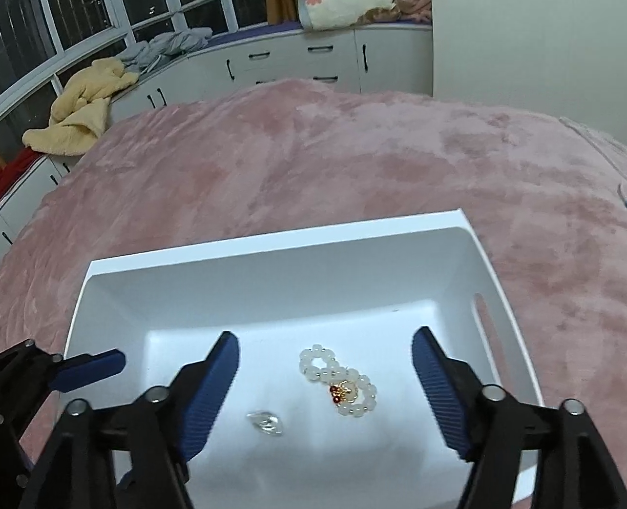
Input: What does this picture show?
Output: It shows dark gripper fingers around a white bin that holds a beaded piece of jewellery and a small shiny item, set on a pink covered surface.
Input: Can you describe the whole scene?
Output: A white open bin sits on a pink covered surface, holding a string of pale beads with a gold and red ornament and a small shiny silvery item. Dark gripper fingers with blue pads reach in from the lower part of the view. Behind are white cabinets with dark handles, some draped fabrics and windows along the left.
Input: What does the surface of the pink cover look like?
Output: It has a soft, mottled look with lighter and darker pink patches.
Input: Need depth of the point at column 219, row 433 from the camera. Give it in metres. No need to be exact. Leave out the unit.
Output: 0.20
